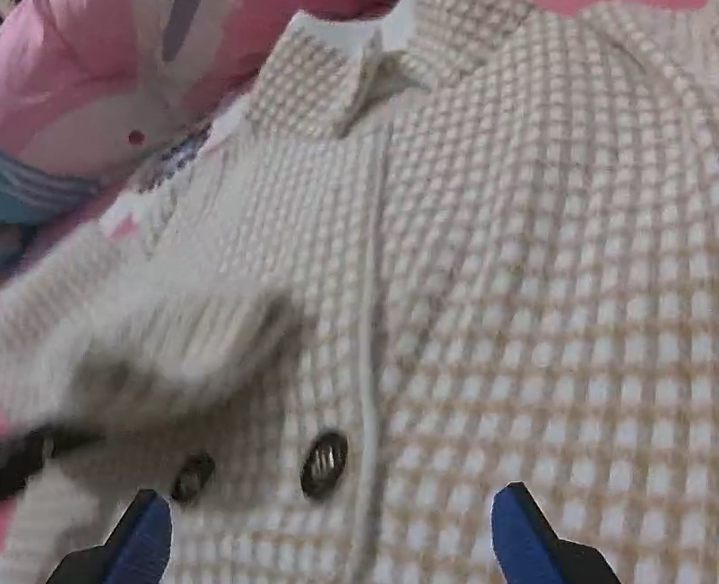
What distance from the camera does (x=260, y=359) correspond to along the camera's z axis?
0.210m

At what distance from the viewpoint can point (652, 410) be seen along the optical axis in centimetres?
12.2

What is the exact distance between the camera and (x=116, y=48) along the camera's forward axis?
56.6 centimetres

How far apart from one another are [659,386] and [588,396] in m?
0.019

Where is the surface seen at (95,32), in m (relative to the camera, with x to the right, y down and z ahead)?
(-0.292, -0.307, 0.538)

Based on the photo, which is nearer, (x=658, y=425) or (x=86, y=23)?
(x=658, y=425)

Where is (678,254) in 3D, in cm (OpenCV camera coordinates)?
(9.1, -1.3, 14.1)

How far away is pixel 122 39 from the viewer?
0.559 meters

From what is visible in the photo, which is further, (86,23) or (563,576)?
(86,23)

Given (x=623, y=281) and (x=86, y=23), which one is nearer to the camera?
(x=623, y=281)

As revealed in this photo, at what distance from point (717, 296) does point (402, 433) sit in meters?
0.100

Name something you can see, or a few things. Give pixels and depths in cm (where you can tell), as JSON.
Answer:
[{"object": "sleeve cuff", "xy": [185, 345]}, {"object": "coat", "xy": [588, 309], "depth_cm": 14.9}]

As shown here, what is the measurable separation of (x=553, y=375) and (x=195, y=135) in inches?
21.90

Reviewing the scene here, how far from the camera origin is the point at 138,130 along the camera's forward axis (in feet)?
2.155

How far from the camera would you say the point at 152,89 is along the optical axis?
2.062ft

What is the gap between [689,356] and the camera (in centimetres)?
12.3

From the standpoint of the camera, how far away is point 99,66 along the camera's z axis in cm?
58.0

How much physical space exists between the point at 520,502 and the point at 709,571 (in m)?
0.051
